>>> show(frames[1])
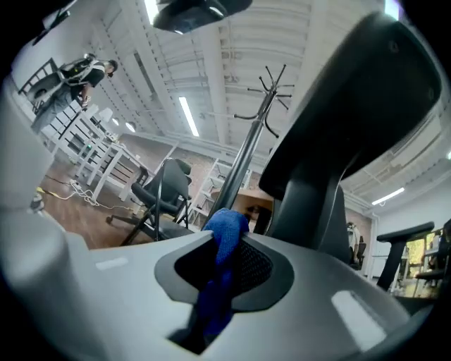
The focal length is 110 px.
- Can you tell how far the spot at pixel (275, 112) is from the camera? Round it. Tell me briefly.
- 7 feet from the camera.
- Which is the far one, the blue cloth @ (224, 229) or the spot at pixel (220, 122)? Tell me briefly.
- The spot at pixel (220, 122) is the more distant one.
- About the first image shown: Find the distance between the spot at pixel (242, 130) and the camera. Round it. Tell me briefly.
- The spot at pixel (242, 130) sits about 9 feet away.
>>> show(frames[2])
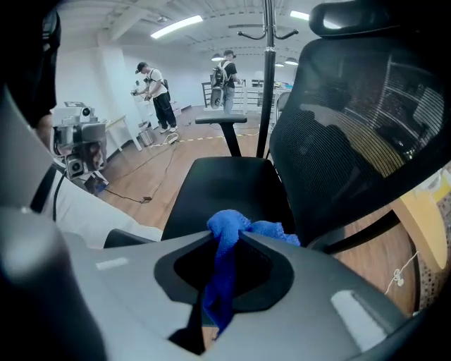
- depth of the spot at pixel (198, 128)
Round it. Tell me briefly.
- About 7 feet.
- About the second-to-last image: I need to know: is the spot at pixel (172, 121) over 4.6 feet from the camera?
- yes
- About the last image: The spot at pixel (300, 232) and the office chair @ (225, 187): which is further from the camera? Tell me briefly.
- The office chair @ (225, 187) is further away.
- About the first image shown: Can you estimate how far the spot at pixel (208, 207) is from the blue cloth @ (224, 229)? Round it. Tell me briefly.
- Straight line: 9 feet.
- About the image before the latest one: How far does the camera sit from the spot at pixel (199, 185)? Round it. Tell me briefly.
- 10 feet or so.
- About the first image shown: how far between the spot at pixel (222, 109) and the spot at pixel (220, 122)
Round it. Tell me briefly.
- Somewhere around 1 foot.
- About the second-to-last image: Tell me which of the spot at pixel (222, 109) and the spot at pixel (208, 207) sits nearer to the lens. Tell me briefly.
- The spot at pixel (222, 109) is closest.
